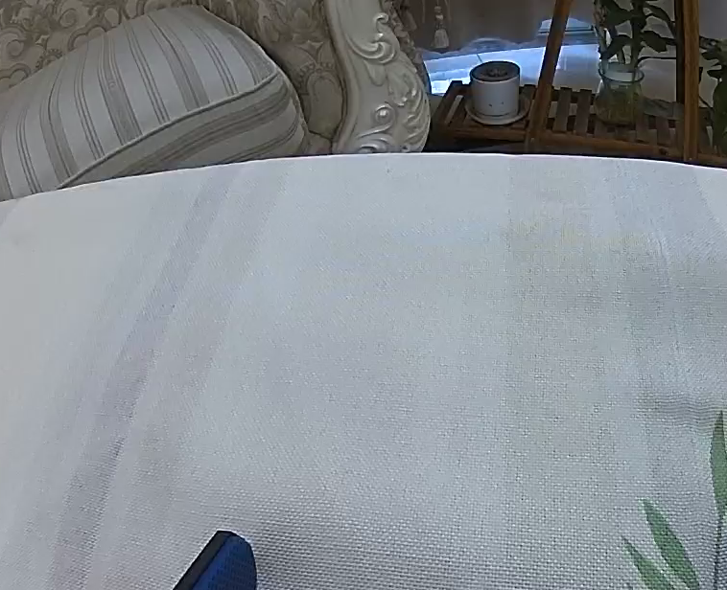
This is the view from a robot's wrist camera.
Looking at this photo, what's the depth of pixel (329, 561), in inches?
Approx. 4.3 in.

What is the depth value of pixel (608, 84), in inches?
Approx. 42.0 in.

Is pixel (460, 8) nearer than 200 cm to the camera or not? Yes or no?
Yes.

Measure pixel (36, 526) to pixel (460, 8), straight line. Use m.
Approx. 1.562 m.

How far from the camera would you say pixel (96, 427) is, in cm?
Approx. 14.5 cm.

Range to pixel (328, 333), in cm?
Approx. 14.9 cm.

